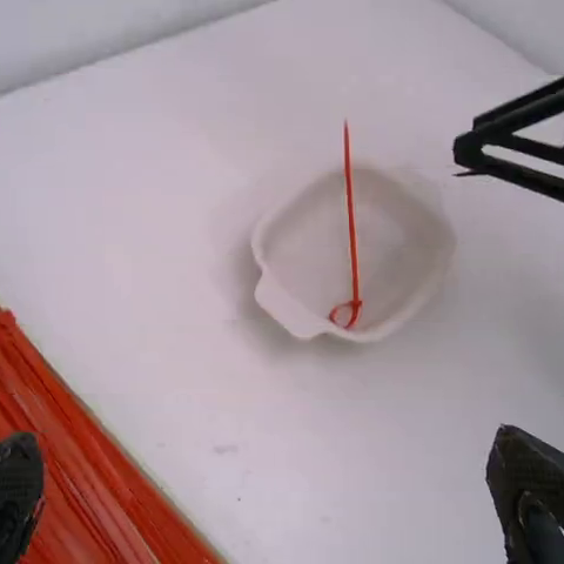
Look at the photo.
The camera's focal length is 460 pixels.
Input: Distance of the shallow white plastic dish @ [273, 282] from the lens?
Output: Depth: 34.6 centimeters.
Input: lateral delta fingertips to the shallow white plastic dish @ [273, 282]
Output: Roughly 0.6 centimeters right.
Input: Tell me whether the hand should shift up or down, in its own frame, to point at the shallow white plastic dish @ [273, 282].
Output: You'd move down.
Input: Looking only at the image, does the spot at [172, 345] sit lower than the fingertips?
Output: No.
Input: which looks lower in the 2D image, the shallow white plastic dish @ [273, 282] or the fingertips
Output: In the 2D image, the fingertips appear lower than the shallow white plastic dish @ [273, 282].
